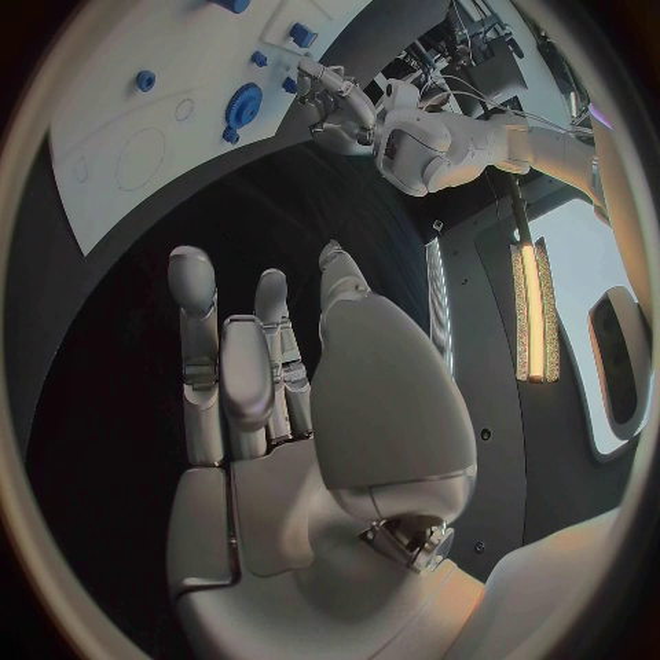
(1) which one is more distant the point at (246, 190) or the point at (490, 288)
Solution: the point at (490, 288)
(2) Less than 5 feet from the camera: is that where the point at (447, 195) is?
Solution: no
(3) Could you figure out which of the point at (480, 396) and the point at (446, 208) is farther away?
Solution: the point at (446, 208)
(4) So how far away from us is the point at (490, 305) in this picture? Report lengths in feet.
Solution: 4.1 feet
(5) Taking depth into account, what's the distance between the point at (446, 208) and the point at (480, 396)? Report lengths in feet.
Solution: 7.3 feet
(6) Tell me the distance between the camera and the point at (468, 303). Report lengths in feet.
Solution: 4.9 feet
